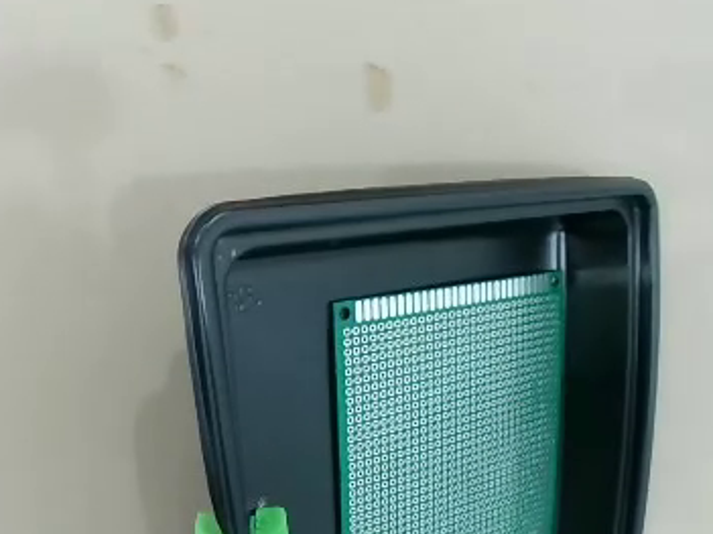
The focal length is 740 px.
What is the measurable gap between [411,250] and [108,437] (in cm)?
9.2

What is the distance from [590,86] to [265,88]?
10.0cm

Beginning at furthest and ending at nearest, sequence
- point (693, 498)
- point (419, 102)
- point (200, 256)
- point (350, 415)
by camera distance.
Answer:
point (693, 498), point (419, 102), point (350, 415), point (200, 256)

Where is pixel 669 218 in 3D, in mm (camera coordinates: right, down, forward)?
(104, -18, 229)

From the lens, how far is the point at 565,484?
8.14 inches

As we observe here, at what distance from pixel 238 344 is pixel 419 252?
0.051 m

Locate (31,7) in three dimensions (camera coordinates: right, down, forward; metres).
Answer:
(-0.079, -0.067, 0.164)

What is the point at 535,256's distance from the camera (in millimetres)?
198

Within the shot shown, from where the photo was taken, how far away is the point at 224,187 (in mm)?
184

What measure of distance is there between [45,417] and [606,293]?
15.3 centimetres

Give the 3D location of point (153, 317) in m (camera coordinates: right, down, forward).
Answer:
(-0.052, 0.013, 0.181)

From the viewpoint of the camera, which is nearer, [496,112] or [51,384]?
[51,384]

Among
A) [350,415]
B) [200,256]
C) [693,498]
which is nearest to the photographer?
[200,256]

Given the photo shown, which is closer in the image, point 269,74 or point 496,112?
point 269,74

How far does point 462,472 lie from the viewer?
0.192 metres

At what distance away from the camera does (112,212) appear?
0.176 m

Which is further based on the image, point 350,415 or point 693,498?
point 693,498

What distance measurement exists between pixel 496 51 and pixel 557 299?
7.2 cm

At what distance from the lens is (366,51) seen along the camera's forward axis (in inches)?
7.55

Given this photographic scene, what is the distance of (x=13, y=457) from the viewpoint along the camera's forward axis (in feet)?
0.568

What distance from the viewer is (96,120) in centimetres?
17.2

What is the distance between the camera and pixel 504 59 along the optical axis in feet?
0.672

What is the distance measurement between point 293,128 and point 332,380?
0.215 feet
